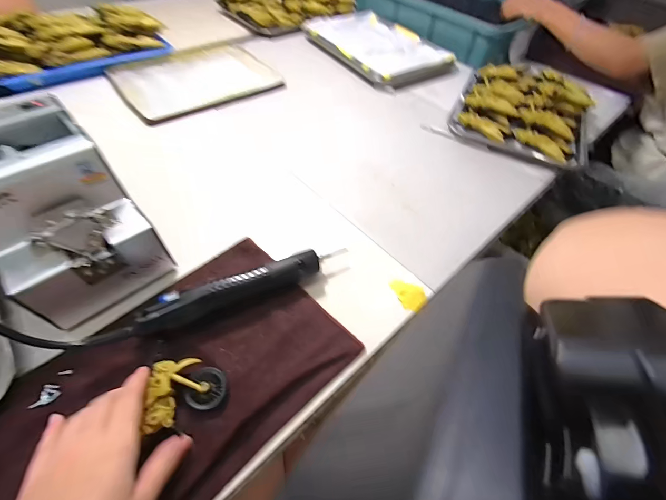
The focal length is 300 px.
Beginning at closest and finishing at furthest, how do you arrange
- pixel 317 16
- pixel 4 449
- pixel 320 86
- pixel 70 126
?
pixel 4 449 < pixel 70 126 < pixel 320 86 < pixel 317 16

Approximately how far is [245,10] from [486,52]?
2.074ft

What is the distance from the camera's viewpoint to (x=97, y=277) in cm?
31.2

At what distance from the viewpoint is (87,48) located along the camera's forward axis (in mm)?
611

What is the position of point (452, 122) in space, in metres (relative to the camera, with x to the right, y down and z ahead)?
(0.236, -0.251, 0.598)

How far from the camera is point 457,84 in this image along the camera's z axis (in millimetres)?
701

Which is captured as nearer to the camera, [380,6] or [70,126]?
[70,126]

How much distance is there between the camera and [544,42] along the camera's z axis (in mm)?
837

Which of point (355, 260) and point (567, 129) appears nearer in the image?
point (355, 260)

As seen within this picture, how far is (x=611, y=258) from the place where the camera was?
0.138 metres

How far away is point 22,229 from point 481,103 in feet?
2.359

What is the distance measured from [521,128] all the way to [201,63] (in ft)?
2.316

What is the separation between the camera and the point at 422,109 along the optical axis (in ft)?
2.061

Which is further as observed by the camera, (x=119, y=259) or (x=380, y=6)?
(x=380, y=6)

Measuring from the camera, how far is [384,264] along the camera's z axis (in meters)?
0.404

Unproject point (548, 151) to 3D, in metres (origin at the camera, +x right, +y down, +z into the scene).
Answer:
(0.396, -0.179, 0.550)

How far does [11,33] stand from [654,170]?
4.837 feet

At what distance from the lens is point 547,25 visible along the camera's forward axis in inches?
28.44

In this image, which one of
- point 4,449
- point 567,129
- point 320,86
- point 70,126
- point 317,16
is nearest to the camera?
point 4,449

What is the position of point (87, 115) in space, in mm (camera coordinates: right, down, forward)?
(-418, -228, 530)

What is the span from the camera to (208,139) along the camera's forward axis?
58.1 cm

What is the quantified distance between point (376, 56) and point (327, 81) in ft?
0.629

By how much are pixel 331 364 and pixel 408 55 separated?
78.2 centimetres
